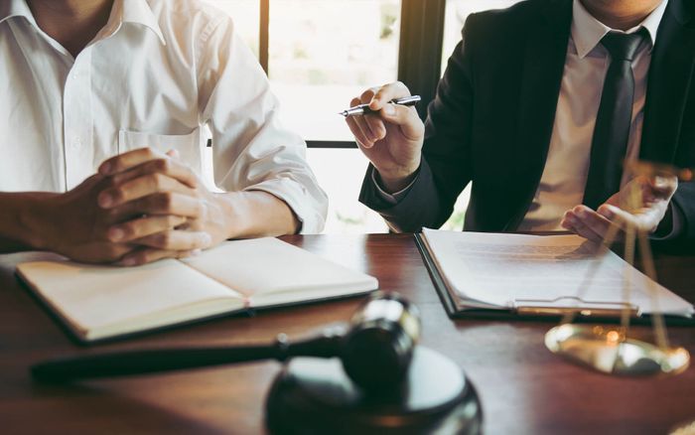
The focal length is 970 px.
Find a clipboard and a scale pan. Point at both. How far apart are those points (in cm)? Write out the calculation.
Clipboard: pixel (537, 305), depth ≈ 78.0 cm
Scale pan: pixel (614, 352), depth ≈ 71.0 cm
Gap in the image plane ≈ 5.1 cm
Depth gap = 78.0 − 71.0 = 7.0 cm
Distance = √(gap in the image plane² + depth gap²) = √(5.1² + 7.0²) = 8.7 cm
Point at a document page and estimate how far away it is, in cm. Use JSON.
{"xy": [544, 273], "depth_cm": 86.0}
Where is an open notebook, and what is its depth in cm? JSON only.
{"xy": [187, 286], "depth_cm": 75.6}
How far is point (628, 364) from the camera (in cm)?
69.6
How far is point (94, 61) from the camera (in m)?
1.134
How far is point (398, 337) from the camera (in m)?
0.592
